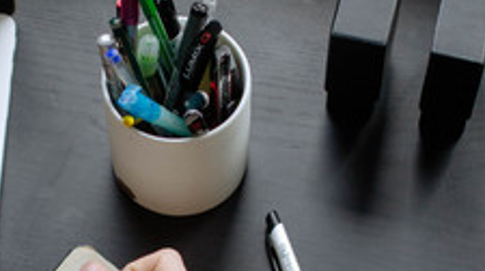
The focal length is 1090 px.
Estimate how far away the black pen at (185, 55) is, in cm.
76.0
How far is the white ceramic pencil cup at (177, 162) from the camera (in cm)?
80.2
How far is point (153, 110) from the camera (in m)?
0.733
